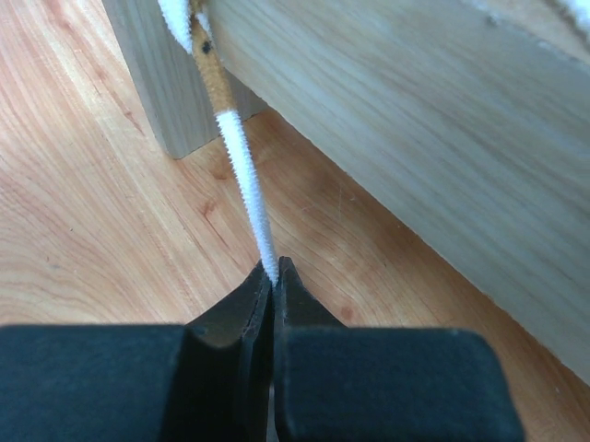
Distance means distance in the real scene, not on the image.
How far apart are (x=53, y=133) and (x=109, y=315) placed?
0.106m

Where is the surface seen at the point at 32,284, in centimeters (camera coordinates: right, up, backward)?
(-10.7, -2.7, -14.6)

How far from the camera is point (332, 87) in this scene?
2.92 inches

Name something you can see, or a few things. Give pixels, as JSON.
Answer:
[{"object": "white ribbed tie", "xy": [245, 174]}]

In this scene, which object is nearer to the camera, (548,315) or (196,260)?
(548,315)

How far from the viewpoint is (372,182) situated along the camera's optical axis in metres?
0.086

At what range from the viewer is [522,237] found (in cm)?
6.1

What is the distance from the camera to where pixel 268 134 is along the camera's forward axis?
7.57 inches

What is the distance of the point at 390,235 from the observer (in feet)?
0.548

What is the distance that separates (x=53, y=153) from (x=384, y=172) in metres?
0.173

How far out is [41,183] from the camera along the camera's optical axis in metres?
0.169

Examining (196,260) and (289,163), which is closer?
(196,260)

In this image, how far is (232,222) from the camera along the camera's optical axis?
0.165 meters

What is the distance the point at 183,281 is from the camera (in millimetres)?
150

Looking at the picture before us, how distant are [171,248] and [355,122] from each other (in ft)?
0.361

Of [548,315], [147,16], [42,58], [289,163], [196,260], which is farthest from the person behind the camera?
[42,58]

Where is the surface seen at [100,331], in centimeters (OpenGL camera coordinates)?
(-1.8, -1.1, -3.3)

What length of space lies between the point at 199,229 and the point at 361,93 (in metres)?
0.113
